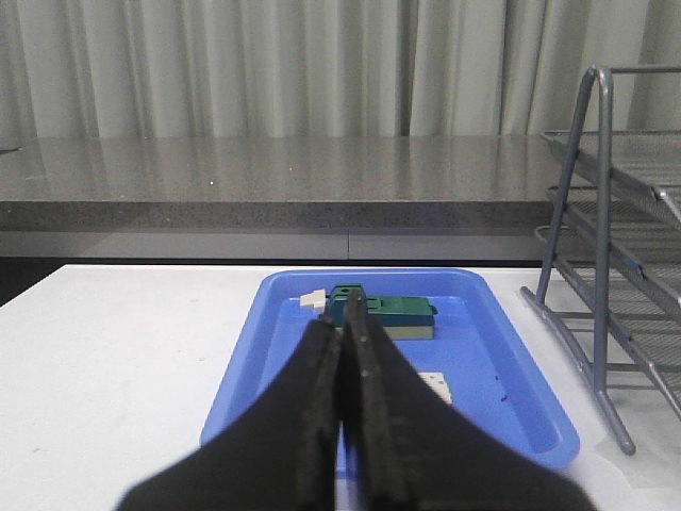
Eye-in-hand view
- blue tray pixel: column 256, row 367
